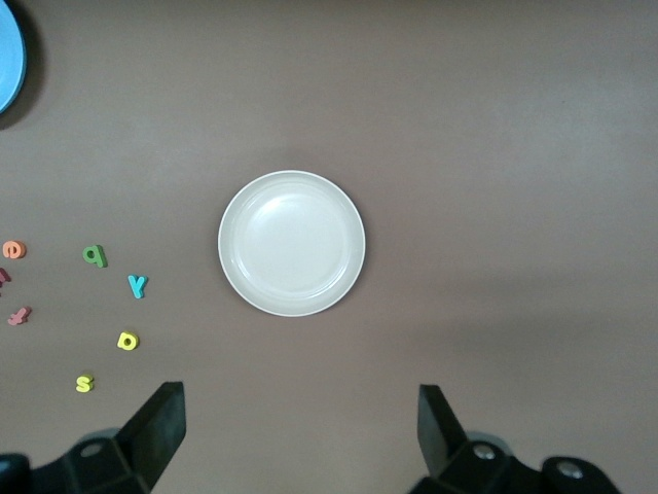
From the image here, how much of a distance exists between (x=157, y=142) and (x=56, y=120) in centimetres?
14.5

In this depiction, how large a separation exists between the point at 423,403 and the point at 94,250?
56.1 centimetres

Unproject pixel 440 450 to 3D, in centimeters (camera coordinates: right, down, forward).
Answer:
(3.3, 6.1, 11.9)

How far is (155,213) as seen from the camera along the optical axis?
559 mm

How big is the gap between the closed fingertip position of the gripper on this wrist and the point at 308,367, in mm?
438

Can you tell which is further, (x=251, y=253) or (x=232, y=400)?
(x=232, y=400)

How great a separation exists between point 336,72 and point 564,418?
600 millimetres

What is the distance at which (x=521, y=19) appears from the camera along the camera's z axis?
0.521 metres

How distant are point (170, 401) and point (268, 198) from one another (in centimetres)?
43.0

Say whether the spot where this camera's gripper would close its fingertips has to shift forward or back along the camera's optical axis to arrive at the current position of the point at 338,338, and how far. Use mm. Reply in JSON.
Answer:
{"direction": "forward", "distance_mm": 415}

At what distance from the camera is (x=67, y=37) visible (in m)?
0.532

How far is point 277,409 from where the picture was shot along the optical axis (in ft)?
1.950

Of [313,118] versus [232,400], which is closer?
[313,118]

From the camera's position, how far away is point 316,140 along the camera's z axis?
1.785 feet

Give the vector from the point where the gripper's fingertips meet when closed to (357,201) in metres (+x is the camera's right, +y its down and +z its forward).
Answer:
(0.046, -0.125, 0.390)

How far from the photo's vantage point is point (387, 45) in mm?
528

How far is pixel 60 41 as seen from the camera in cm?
53.3

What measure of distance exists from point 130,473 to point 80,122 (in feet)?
1.896

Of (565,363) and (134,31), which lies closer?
(134,31)

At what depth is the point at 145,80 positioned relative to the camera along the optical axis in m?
0.537

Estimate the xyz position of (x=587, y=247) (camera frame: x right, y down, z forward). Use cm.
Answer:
(36.2, -0.2, 55.8)

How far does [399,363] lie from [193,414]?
31.9 cm

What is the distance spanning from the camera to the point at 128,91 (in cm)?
53.9

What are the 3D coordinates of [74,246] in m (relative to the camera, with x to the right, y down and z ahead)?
(-0.369, -0.003, 0.567)

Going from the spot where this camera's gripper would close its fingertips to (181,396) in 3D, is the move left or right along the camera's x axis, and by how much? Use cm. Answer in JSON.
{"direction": "left", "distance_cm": 4.6}
